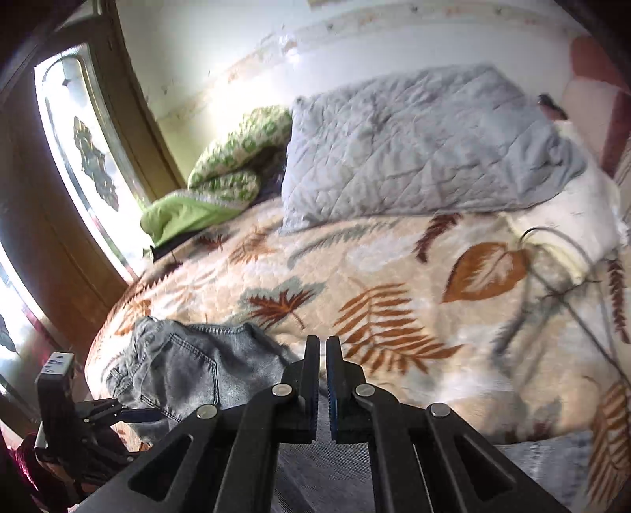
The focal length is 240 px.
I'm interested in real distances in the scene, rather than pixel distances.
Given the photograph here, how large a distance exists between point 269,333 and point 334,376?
0.254m

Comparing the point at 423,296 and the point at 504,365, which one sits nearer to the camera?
the point at 504,365

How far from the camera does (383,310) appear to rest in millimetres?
301

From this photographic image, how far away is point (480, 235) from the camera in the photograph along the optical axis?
0.335 metres

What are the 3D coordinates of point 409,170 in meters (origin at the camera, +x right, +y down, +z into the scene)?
(0.152, -0.184, 0.364)

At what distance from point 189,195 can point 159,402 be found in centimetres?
57.8

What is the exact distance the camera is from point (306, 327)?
1.039ft

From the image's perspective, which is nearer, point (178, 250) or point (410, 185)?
point (410, 185)

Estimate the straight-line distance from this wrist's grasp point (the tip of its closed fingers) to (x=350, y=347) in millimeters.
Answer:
148

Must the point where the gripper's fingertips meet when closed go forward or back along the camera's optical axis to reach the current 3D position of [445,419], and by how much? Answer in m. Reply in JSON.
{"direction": "back", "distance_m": 0.071}

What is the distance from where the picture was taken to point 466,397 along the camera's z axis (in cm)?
16.4

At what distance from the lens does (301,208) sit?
0.505 meters

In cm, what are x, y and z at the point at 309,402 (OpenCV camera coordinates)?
(-0.3, 4.2, 7.5)

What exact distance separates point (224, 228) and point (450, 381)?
0.666m

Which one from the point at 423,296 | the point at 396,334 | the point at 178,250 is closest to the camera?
the point at 396,334

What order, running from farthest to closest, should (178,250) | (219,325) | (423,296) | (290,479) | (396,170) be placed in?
(178,250) → (396,170) → (219,325) → (423,296) → (290,479)

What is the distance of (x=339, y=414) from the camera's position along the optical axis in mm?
70

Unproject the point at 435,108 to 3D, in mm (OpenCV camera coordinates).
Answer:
(224, -328, 343)

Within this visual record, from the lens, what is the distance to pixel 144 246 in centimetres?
97.8

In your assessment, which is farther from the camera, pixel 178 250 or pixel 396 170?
pixel 178 250

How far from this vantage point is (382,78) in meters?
0.412

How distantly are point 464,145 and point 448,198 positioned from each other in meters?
0.100

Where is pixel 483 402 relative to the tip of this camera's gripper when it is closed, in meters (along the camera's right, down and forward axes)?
(0.139, 0.069, 0.023)

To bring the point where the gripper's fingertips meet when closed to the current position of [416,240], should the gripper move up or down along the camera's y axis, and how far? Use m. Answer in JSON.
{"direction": "up", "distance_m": 0.101}

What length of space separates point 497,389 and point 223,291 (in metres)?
0.454

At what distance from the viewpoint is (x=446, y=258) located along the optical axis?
1.080ft

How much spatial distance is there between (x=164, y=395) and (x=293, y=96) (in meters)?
0.989
